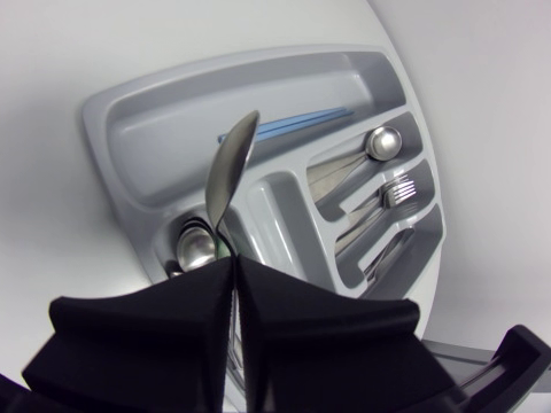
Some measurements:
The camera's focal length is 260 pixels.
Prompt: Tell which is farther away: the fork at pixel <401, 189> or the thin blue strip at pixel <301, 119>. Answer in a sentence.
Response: From the camera's viewpoint, the farther of the fork at pixel <401, 189> and the thin blue strip at pixel <301, 119> is the fork.

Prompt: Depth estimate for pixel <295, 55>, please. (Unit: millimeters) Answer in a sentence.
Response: From the lens, pixel <295, 55> is about 194 millimeters away.

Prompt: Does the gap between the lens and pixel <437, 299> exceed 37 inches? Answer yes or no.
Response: no

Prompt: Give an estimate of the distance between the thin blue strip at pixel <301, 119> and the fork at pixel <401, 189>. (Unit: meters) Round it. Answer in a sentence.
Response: A string stretched from the thin blue strip at pixel <301, 119> to the fork at pixel <401, 189> would measure 0.18 meters.

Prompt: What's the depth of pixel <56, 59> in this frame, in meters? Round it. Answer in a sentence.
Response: Along the camera's viewing axis, pixel <56, 59> is 0.12 meters out.

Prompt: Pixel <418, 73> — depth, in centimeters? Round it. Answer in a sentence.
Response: The depth of pixel <418, 73> is 45 centimeters.

